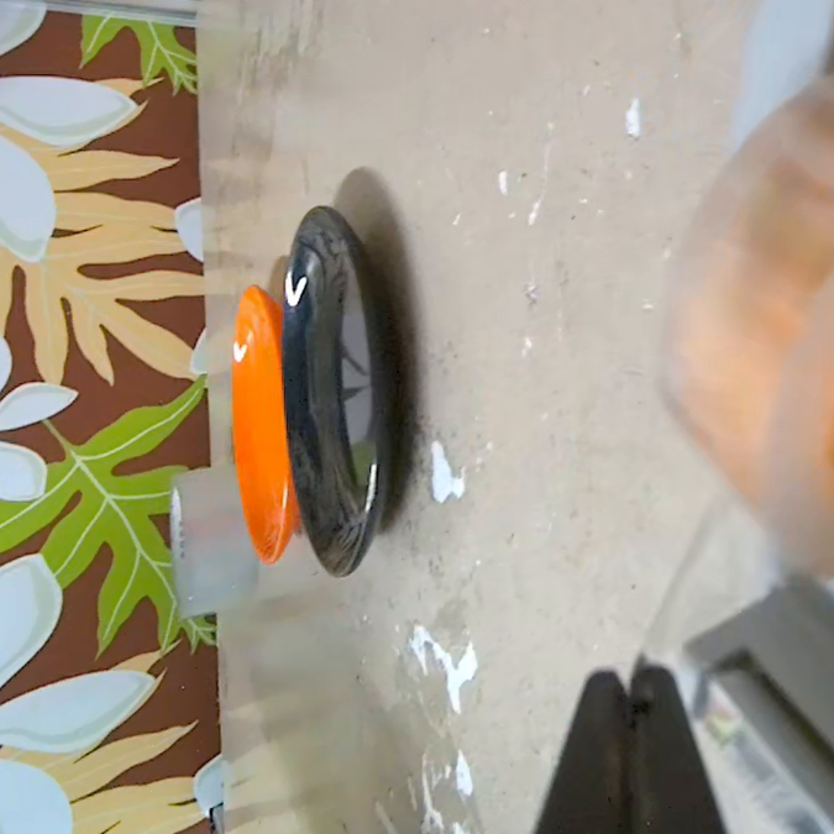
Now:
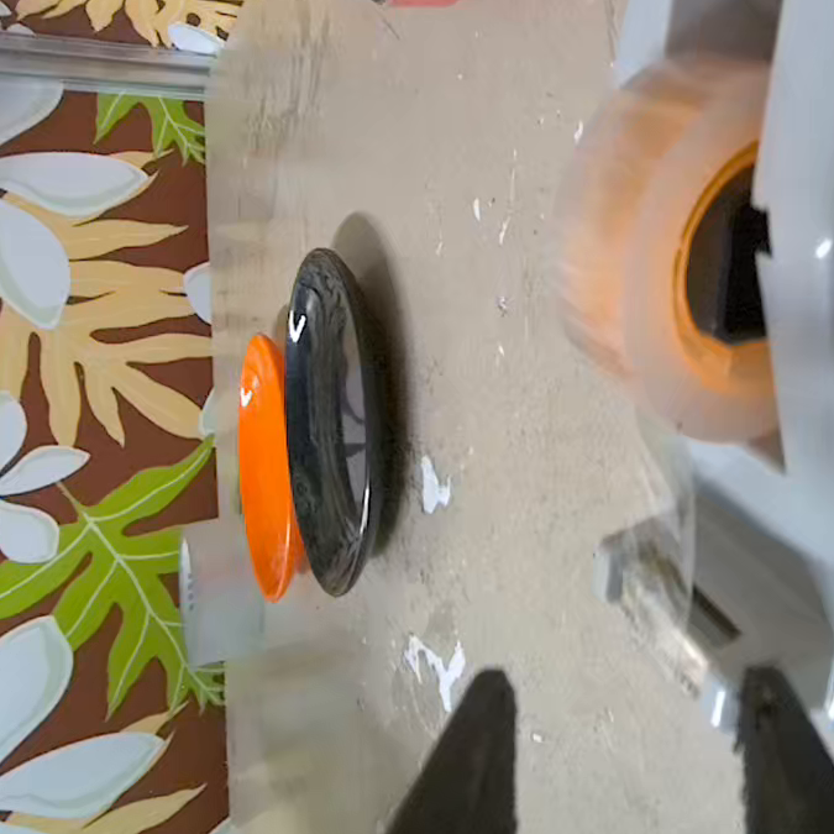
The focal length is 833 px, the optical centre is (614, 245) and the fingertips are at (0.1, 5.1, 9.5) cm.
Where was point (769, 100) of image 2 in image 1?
out of view
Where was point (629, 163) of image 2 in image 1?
[791, 230]
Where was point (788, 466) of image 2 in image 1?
out of view
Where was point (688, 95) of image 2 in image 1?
out of view
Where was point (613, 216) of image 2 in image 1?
[761, 296]
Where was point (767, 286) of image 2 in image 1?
out of view
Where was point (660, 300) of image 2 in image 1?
[818, 410]
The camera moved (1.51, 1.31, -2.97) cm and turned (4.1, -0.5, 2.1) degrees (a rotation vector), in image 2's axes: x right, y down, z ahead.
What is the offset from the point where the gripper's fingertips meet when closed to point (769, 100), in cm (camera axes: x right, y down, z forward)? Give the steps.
Match in image 1: out of view, so can't triangulate
Estimated depth ≈ 10.0 cm
Right of the camera ≈ 1.8 cm
Down from the camera ≈ -1.6 cm
From the fingertips = (right, down, depth) - fingertips = (1.8, -1.6, 10.0) - (0.1, 5.1, 9.5) = (1.7, -6.7, 0.5) cm
Between the fingers? no
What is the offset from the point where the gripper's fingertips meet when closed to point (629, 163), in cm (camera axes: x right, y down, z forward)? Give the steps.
Match in image 1: (791, 230)
Lens distortion: small
With the camera's turn undone = (791, 230) rotated by (-4.1, 0.5, -2.1) degrees = (799, 283)
Disparity in x = 799 - 629 = 170 px
Pixels from centre = 799 - 614 = 185 px
Depth = (focal length × move right - pixels from centre × move ahead) / disparity = (833 × 1.51 - 185 × (-2.97)) / 170 = (1257.83 - (-549.45)) / 170 = 1807.28 / 170 = 10.6 cm
Right of the camera = (x - centre x) × depth / focal length = (629 - 614) × 10.6 / 833 = 0.2 cm
Down from the camera = (y - centre y) × depth / focal length = (163 - 245) × 10.6 / 833 = -1.0 cm
From the fingertips = (right, down, depth) - fingertips = (0.2, -1.0, 10.6) - (0.1, 5.1, 9.5) = (0.1, -6.1, 1.1) cm
Between the fingers? no
